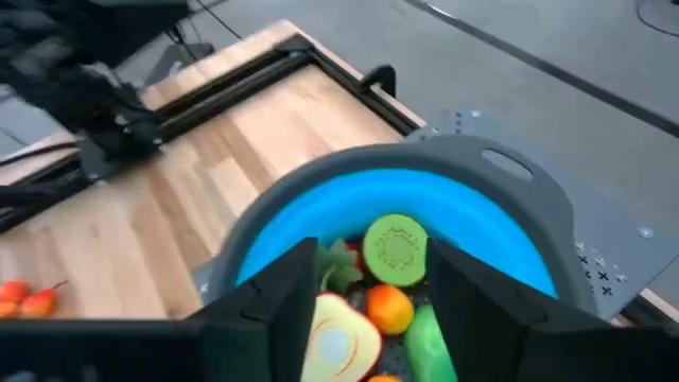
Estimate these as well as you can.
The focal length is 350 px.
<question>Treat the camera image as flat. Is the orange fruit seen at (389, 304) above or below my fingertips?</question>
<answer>below</answer>
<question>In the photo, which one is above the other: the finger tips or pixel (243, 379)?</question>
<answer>the finger tips</answer>
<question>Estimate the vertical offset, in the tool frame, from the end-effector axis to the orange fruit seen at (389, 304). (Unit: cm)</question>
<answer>down by 9.3 centimeters</answer>
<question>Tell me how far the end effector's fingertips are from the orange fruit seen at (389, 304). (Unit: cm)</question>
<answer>approximately 13.2 centimeters</answer>
